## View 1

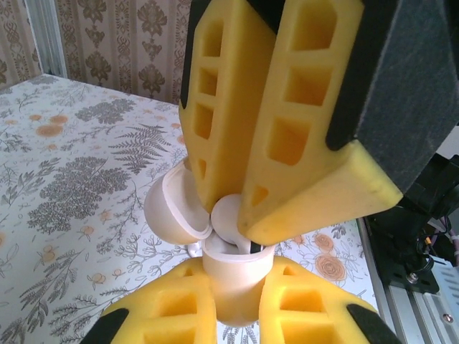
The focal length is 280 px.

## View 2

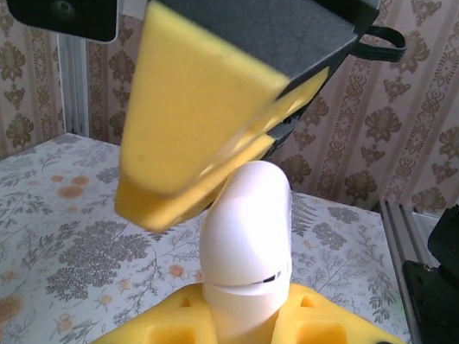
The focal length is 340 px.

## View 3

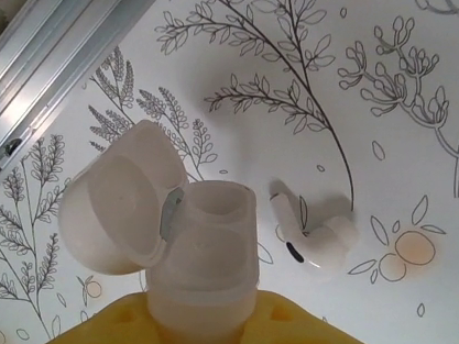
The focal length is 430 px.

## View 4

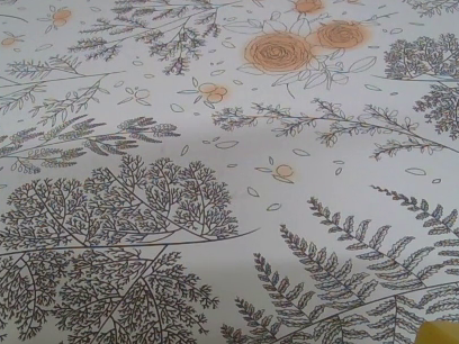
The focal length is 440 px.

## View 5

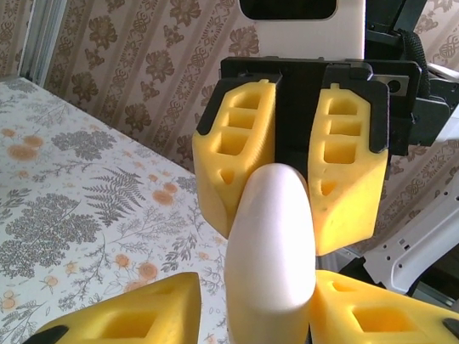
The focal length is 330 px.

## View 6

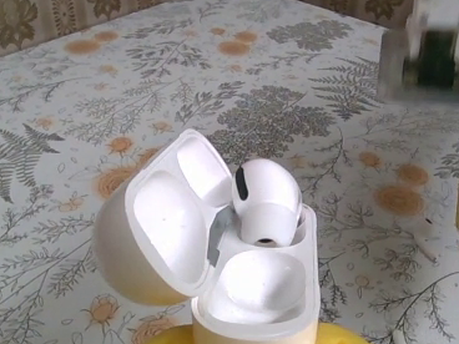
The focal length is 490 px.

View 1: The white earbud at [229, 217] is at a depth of 79 mm.
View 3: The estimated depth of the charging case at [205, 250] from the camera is 87 mm.
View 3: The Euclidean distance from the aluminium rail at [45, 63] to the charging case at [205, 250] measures 142 mm.
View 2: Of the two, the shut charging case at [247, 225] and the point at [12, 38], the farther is the point at [12, 38].
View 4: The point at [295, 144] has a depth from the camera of 220 mm.
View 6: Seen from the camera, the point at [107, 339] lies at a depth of 280 mm.
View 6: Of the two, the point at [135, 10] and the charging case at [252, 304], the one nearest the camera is the charging case at [252, 304].
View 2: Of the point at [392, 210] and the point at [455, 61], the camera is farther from the point at [392, 210].
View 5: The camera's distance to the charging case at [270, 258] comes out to 72 mm.
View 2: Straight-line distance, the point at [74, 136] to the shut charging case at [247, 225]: 789 mm.
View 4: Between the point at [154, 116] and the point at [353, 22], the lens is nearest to the point at [154, 116].
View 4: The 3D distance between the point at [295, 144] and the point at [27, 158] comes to 136 mm.
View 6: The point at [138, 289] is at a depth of 74 mm.
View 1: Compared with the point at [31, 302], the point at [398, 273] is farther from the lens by 94 mm.
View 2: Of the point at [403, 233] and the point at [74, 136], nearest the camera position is the point at [403, 233].
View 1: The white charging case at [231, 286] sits 75 mm from the camera.
